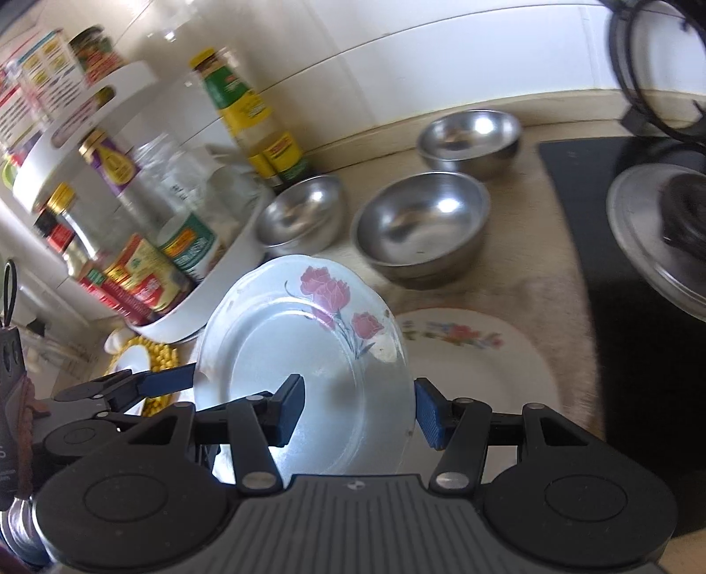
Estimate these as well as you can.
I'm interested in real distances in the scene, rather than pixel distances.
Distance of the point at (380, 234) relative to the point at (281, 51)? 311 mm
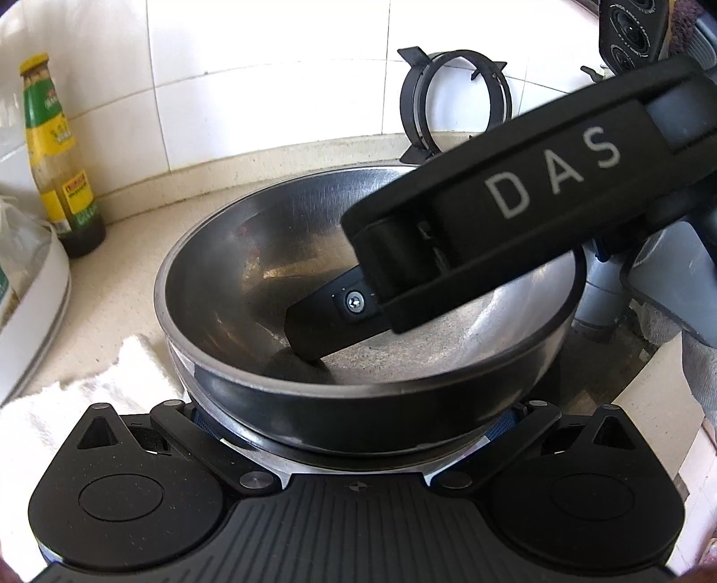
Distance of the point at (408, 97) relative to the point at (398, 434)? 525 mm
